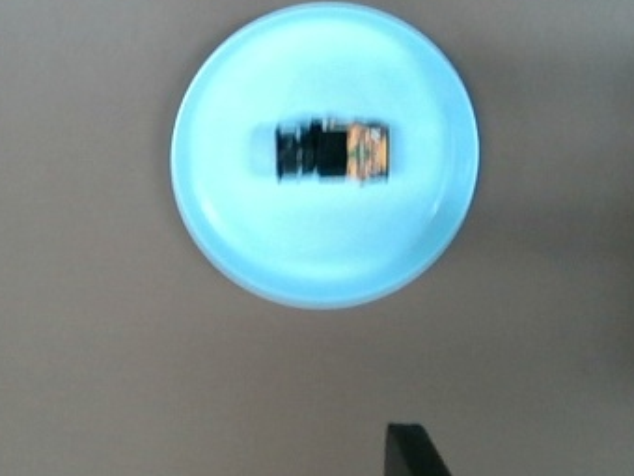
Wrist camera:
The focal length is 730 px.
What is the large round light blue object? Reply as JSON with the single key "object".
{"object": "plate"}
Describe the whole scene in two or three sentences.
A round light blue plate sits on a plain greyish-brown surface, with a small black and orange object lying near its middle. A dark tip, probably part of the gripper, pokes in at the bottom edge. The rest of the surface is empty.
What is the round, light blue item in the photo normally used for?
It is normally used for holding or serving food.
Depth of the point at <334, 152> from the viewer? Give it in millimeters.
430
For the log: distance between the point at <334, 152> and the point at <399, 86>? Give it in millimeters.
58
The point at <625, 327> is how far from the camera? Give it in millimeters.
507
